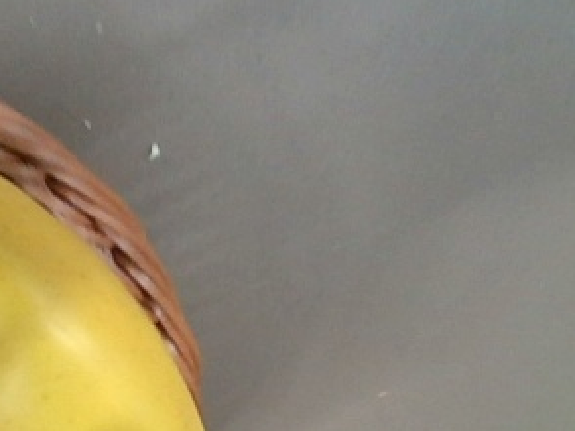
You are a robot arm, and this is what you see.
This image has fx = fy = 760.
Tell me the distance from the viewpoint to the spot at pixel (18, 73).
[1] 52.3 cm
[2] 244.0 cm
[3] 112.9 cm
[4] 24.2 cm
Answer: 4
Does the spot at pixel (138, 357) appear deeper in the image than the spot at pixel (162, 99)?
[1] No
[2] Yes
Answer: 1
Find the distance between the spot at pixel (349, 386) and the camera.
[1] 32.5 cm
[2] 19.4 cm
Answer: 1
How far does the camera sit from the spot at pixel (534, 10)?
[1] 79.7 cm
[2] 28.3 cm
[3] 47.5 cm
[4] 133.9 cm
Answer: 2
how far the spot at pixel (138, 357) from the spot at pixel (383, 292)
[1] 21.6 cm
[2] 10.2 cm
Answer: 1
Camera distance of the spot at pixel (14, 245)?
[1] 31.5 cm
[2] 17.2 cm
[3] 9.4 cm
Answer: 3
Tell me how far into the scene the spot at pixel (383, 292) sits, measured from the camera.
[1] 31.1 cm
[2] 43.8 cm
Answer: 1
